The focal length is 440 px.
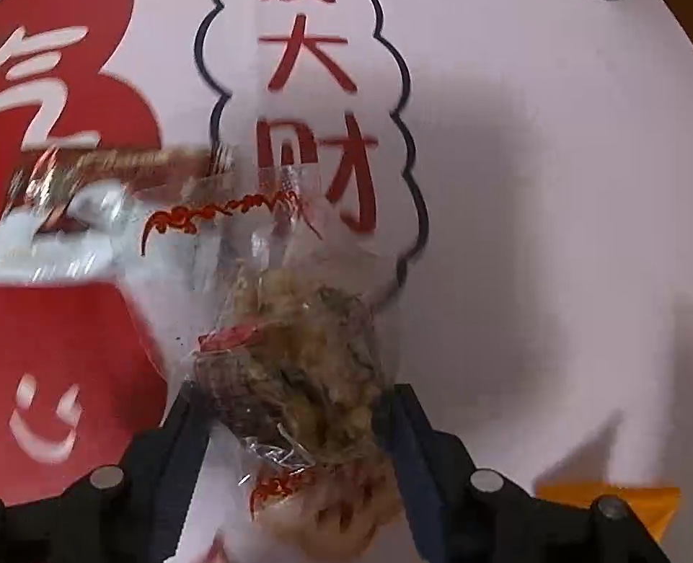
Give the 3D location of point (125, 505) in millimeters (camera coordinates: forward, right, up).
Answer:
(66, -39, -41)

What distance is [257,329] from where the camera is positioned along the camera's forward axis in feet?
0.330

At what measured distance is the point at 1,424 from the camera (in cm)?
10.4

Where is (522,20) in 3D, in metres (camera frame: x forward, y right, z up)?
(0.210, 0.106, 0.148)

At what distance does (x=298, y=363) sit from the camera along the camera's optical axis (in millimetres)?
101

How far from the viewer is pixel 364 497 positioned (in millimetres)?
128

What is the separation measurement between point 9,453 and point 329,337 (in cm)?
11.0

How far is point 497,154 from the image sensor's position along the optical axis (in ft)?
0.571

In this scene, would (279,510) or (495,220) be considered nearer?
(279,510)

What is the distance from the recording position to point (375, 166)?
0.517 ft

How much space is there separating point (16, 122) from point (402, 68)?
161mm

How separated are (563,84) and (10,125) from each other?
26.2 centimetres

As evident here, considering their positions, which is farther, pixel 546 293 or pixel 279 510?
pixel 546 293

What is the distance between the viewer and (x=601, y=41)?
0.230m

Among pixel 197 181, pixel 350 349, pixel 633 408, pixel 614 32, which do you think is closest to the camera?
pixel 350 349

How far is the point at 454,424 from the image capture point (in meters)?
0.141

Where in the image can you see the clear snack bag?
[294, 358]

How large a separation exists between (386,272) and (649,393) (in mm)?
141
